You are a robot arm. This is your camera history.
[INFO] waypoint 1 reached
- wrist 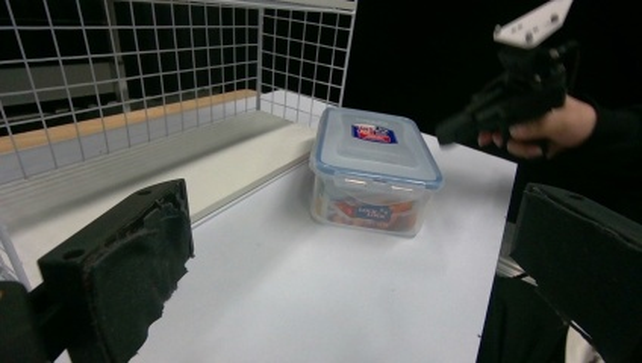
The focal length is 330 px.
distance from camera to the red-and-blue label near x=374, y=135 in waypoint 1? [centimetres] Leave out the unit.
37.4
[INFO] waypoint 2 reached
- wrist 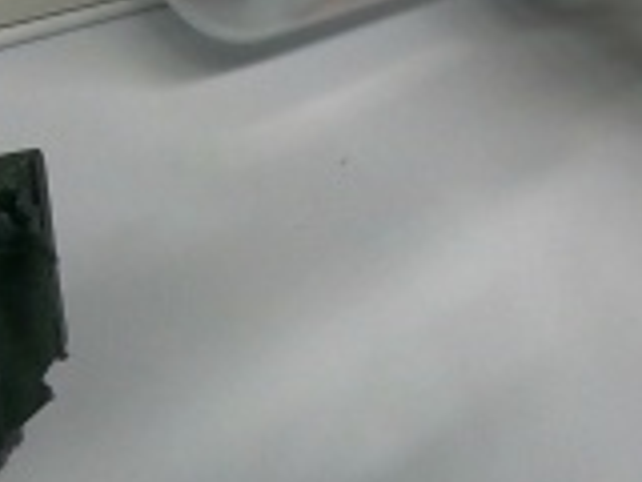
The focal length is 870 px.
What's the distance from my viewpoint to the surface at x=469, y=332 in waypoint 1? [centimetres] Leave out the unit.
24.0
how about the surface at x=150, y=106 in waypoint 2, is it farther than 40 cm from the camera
no
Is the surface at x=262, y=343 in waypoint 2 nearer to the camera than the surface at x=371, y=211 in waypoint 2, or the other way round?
surface at x=262, y=343 in waypoint 2
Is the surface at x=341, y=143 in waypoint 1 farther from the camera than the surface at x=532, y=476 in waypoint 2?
yes
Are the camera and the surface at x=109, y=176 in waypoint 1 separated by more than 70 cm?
no
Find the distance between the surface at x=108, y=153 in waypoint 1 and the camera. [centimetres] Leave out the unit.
37.7
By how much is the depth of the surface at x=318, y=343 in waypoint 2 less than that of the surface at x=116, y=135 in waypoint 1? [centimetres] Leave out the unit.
24.3
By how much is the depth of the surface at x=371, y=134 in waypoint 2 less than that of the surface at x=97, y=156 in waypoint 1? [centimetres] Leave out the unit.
15.3
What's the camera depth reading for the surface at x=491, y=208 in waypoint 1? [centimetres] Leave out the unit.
40.2
